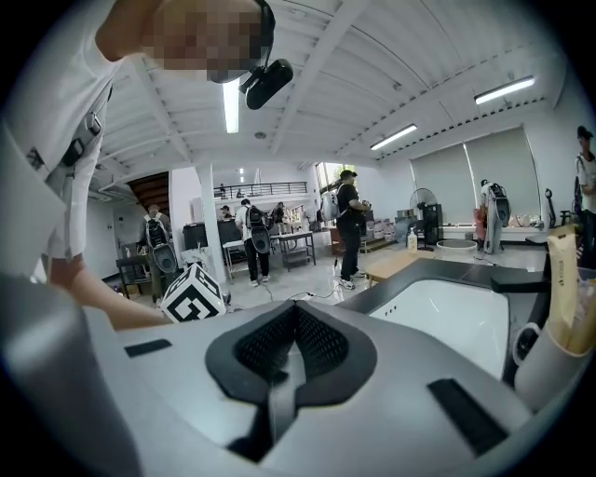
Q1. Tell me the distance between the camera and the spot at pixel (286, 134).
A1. 2.61 m

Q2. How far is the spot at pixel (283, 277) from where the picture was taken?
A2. 2.66 m

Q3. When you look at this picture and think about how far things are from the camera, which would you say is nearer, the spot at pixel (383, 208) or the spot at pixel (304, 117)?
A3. The spot at pixel (304, 117)

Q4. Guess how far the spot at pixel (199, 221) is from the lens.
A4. 3.64 m

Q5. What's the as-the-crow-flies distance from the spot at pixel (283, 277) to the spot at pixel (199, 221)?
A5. 3.03 m

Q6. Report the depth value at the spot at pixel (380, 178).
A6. 4.38 m

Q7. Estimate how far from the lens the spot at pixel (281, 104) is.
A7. 1.76 m

